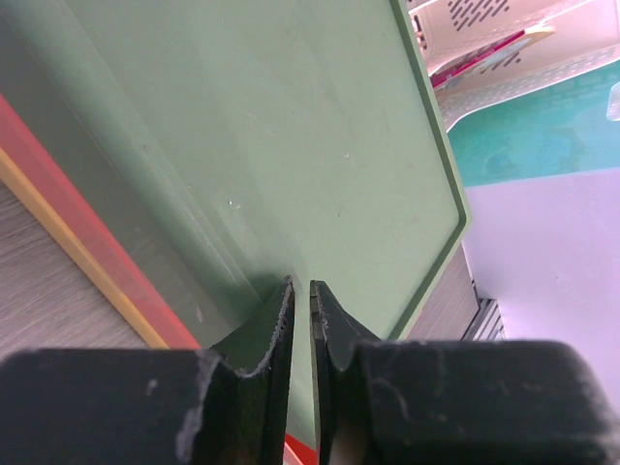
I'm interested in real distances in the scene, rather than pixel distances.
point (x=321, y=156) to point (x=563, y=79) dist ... 50.7 cm
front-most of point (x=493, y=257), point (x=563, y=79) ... Point (x=563, y=79)
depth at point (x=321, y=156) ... 17.0 cm
